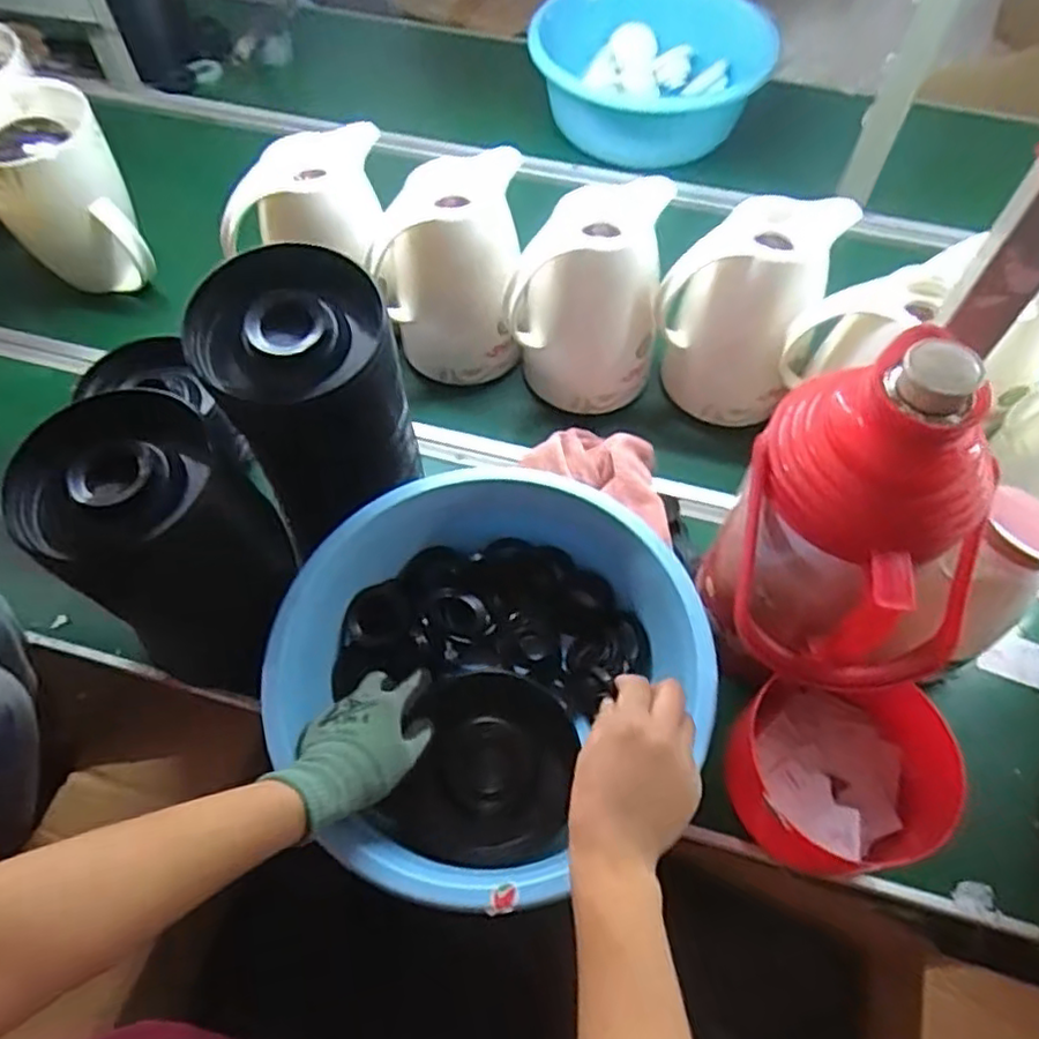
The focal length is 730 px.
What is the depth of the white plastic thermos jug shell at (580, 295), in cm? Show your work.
Opposite edges: (602, 183), (569, 413)
True size: about 26.3 cm
Size in the image = sqrt((602 - 569)^2 + (413 - 183)^2) = 232 px
Depth = focal length * true size / size in the image = 730 * 26.3 / 232 = 82.8 cm
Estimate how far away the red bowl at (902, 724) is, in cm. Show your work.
Opposite edges: (725, 779), (967, 779)
True size: about 21.5 cm
Size in the image = 967 - 725 = 242 px
Depth = focal length * true size / size in the image = 730 * 21.5 / 242 = 64.9 cm
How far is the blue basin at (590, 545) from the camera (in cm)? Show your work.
Opposite edges: (259, 684), (719, 684)
True size: about 42.0 cm
Size in the image = 719 - 259 = 460 px
Depth = focal length * true size / size in the image = 730 * 42.0 / 460 = 66.7 cm
